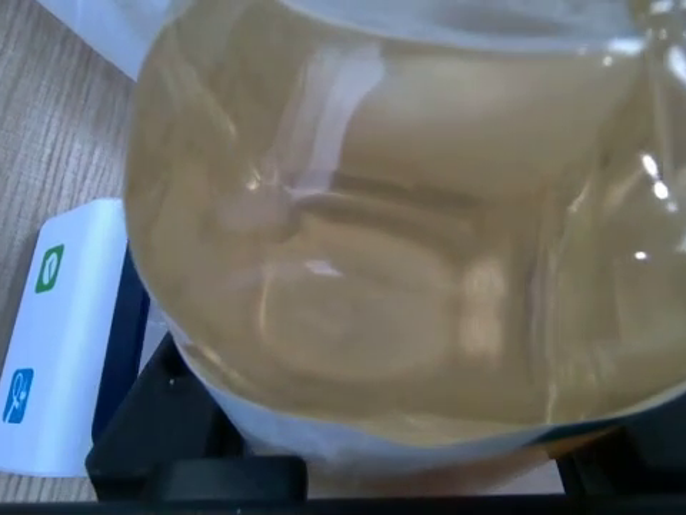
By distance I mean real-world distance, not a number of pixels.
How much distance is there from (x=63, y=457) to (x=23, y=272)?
0.081 m

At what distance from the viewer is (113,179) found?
0.218 meters

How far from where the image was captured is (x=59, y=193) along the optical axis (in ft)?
0.665

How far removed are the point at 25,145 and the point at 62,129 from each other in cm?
1.8

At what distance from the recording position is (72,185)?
20.7 centimetres

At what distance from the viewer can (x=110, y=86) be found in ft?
0.753

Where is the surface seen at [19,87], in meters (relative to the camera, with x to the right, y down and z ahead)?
(-0.139, -0.073, 0.199)

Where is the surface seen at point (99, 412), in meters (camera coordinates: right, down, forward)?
(-0.081, 0.052, 0.155)

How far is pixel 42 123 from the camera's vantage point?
0.203 m

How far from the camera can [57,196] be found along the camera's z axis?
202 mm

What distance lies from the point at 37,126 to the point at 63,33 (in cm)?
5.2

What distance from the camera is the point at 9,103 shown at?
19.5 centimetres

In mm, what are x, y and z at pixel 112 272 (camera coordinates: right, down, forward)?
(-81, 5, 164)

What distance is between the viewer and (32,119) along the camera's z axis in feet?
0.657

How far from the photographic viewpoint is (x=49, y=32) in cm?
21.4
